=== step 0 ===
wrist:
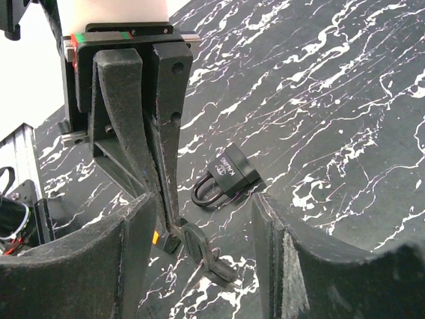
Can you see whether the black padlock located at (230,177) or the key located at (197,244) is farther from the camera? the black padlock
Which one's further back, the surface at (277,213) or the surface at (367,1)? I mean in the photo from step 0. the surface at (367,1)
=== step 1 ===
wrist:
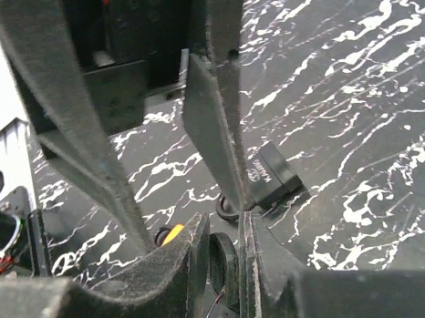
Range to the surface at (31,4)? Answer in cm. 12.6 centimetres
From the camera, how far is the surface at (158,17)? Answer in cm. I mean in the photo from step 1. 17.1 centimetres
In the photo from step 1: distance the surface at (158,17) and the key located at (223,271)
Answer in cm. 11.7 centimetres
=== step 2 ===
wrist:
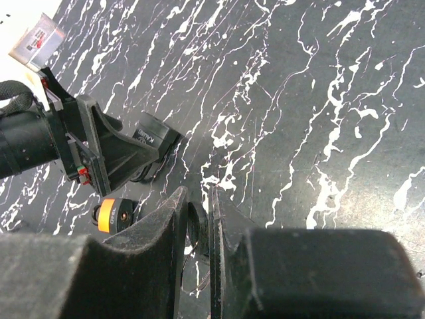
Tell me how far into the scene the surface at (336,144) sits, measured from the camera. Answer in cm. 24.5 centimetres
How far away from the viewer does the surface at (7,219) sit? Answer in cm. 48.5 centimetres
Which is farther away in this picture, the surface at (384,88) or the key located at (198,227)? the surface at (384,88)
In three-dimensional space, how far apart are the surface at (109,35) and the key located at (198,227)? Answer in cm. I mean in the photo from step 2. 46.5 centimetres
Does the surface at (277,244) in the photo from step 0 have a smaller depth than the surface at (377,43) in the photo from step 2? yes
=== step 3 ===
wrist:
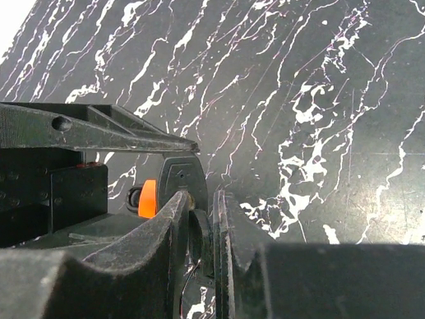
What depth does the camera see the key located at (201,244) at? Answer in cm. 13.8 centimetres
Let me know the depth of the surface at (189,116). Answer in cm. 36.9 centimetres
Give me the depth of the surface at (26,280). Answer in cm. 3.2 centimetres
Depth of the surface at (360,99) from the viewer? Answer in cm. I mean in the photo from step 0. 36.7 centimetres
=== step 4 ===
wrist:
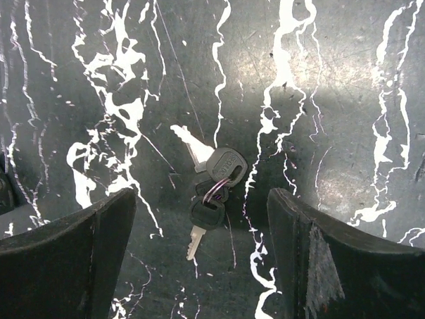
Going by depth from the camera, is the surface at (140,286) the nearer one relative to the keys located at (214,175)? no
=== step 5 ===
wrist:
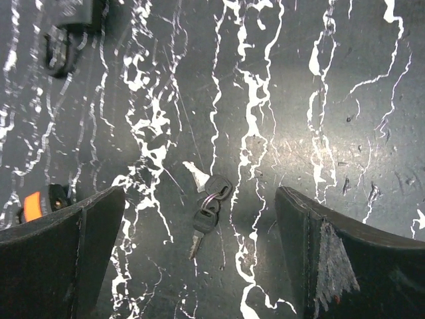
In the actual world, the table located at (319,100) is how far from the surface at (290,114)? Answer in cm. 2.7 centimetres
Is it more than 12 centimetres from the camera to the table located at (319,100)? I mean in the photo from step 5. yes
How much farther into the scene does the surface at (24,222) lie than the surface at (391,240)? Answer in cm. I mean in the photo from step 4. 5.9 centimetres
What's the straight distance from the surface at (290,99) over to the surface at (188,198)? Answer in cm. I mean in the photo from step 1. 16.6 centimetres
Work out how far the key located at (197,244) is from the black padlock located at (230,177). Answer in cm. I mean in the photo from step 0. 19.4 centimetres
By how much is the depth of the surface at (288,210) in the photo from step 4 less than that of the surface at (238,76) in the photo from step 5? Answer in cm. 14.0 centimetres
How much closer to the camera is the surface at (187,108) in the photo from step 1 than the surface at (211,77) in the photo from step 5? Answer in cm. 4.7 centimetres
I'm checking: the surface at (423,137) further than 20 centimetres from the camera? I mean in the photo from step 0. yes
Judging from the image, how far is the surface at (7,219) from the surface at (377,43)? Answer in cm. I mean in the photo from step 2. 63.4 centimetres
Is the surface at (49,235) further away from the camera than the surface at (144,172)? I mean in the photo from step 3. no
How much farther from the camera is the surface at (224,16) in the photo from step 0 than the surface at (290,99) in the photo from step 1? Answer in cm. 18.9 centimetres
